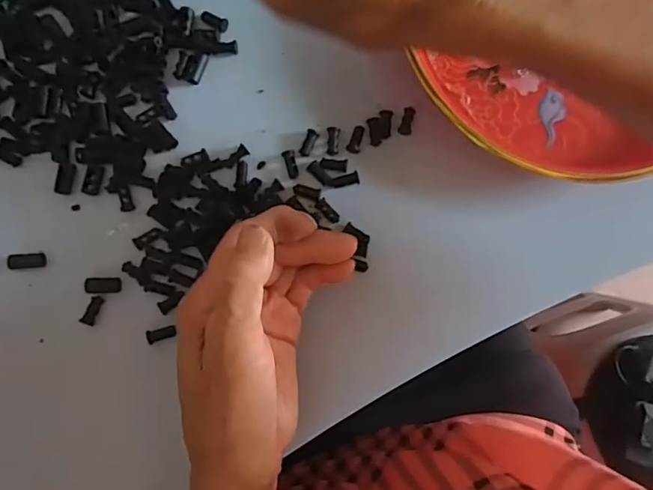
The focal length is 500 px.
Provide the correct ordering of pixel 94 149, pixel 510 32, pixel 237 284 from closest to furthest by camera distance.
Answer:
pixel 510 32
pixel 237 284
pixel 94 149

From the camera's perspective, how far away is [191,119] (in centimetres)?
30.2

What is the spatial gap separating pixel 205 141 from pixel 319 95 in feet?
0.25

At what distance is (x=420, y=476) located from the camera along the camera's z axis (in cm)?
32.8

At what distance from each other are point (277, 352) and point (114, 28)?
21.6 centimetres

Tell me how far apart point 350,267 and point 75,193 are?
0.17 metres

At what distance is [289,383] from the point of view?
0.26m

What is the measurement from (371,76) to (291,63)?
50mm

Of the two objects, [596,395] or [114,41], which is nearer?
[114,41]

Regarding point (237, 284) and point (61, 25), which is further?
point (61, 25)

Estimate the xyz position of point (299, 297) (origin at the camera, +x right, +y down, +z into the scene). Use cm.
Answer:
(-1.5, 2.9, 27.6)

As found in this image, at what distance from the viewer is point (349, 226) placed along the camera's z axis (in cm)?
29.8

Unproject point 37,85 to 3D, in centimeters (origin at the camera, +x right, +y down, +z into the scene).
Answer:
(-17.2, -9.4, 29.6)

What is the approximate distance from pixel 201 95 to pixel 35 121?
0.318 ft

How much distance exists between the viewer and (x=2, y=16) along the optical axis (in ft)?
0.98

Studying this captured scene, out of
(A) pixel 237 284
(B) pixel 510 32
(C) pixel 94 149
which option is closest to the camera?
(B) pixel 510 32

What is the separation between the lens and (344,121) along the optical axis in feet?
1.00

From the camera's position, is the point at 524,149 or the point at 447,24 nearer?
the point at 447,24

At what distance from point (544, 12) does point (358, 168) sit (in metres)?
0.14

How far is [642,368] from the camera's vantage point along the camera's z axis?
26.05 inches

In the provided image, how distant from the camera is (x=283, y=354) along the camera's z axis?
0.26 meters

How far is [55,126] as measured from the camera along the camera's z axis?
0.963 ft

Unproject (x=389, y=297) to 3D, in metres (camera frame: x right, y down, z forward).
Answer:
(0.038, 0.032, 0.305)
